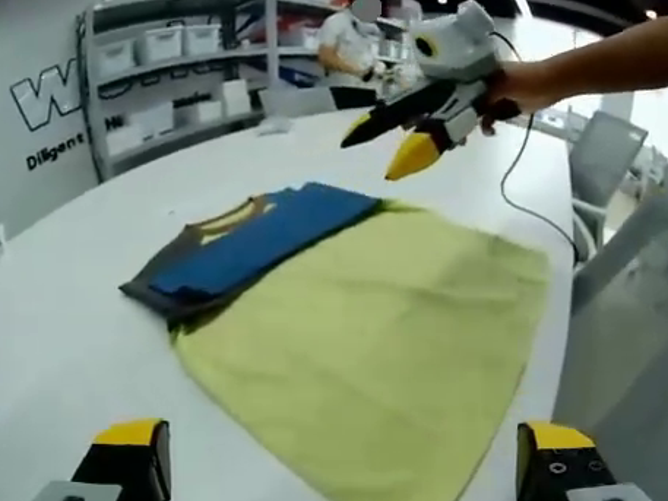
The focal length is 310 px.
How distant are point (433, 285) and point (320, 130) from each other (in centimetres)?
89.5

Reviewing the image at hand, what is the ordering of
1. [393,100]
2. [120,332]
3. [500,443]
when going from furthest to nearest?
1. [393,100]
2. [120,332]
3. [500,443]

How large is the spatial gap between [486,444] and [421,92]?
1.050ft

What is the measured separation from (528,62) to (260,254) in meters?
0.367

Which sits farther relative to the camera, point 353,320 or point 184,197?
point 184,197

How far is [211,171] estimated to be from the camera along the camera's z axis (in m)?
0.689

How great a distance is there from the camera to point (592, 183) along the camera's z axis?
784 millimetres

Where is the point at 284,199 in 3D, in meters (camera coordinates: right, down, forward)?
(-0.078, -0.081, 0.481)

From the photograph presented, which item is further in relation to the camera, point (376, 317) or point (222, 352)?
point (376, 317)

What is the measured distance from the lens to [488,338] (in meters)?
0.232

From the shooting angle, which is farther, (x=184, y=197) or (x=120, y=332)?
(x=184, y=197)

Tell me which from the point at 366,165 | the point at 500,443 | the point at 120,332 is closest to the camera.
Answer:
the point at 500,443

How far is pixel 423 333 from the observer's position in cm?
24.0

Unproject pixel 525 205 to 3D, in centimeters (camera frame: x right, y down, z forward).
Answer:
(34.1, -9.2, 48.0)

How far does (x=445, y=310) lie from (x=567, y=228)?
1.111 ft

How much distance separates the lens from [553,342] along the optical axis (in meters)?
0.219

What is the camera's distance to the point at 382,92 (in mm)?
1794

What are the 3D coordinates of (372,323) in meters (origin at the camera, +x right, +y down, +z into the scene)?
(0.032, 0.061, 0.253)

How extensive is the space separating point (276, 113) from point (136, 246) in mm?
1180

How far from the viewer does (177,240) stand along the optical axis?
39.3 cm

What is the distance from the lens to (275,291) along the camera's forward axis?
0.959 feet

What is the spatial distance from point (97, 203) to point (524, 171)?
108.9 cm

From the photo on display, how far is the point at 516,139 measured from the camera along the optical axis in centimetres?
111.1
